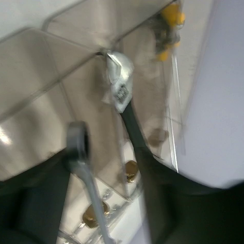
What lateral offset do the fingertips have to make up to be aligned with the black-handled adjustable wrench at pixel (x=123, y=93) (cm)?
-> 1.6 cm right
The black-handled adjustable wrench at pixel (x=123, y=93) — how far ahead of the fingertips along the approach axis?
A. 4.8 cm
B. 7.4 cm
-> B. 7.4 cm
